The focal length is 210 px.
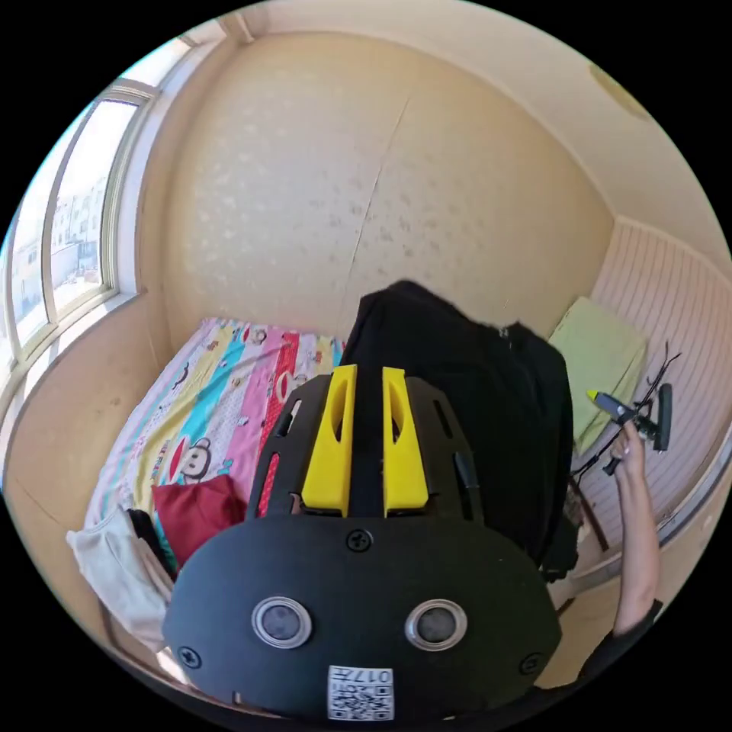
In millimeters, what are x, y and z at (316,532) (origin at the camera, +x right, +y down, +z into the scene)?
(-14, 43, 48)

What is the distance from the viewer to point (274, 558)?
4.0 centimetres

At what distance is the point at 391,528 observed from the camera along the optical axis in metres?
0.05

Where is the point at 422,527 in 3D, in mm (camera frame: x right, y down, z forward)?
(15, 42, 49)

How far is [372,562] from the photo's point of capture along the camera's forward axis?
0.04 meters

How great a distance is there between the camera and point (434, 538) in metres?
0.05

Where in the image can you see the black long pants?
(489,405)

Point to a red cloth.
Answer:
(198,515)

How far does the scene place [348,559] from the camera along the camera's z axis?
42 millimetres

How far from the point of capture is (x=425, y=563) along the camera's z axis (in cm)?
4.1

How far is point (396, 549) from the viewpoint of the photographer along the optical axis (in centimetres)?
4.5

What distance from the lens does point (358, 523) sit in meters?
0.05
